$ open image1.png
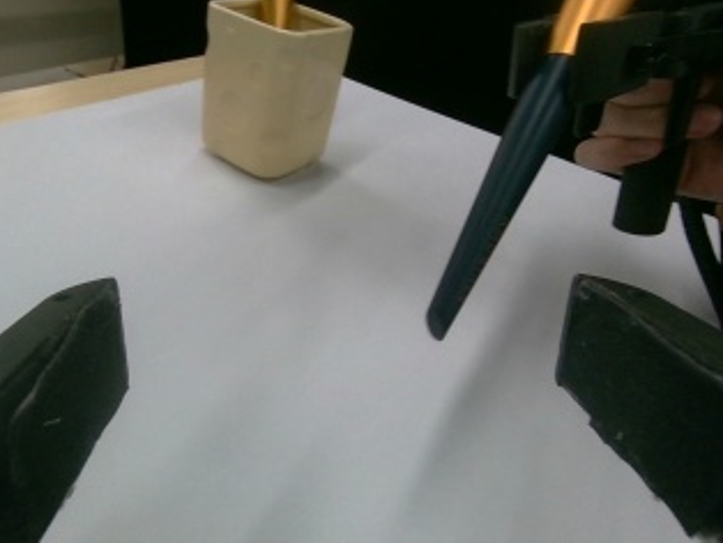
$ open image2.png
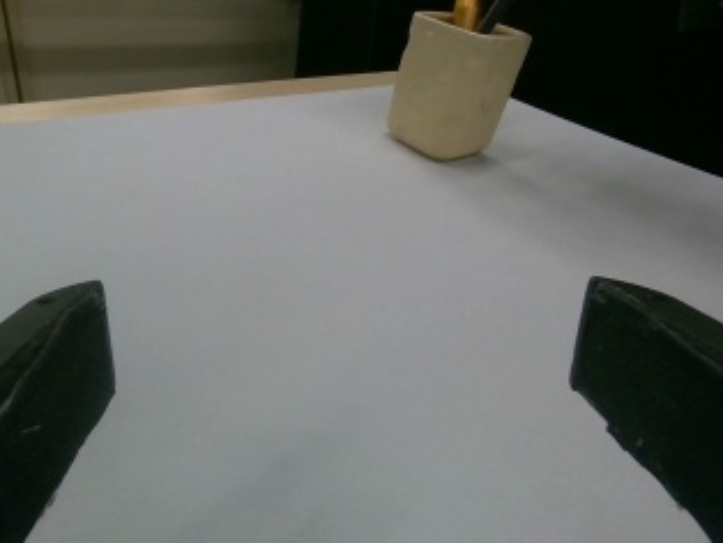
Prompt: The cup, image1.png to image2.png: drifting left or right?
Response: right

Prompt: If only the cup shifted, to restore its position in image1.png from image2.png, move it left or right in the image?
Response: left

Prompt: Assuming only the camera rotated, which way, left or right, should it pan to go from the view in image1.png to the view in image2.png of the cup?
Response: left

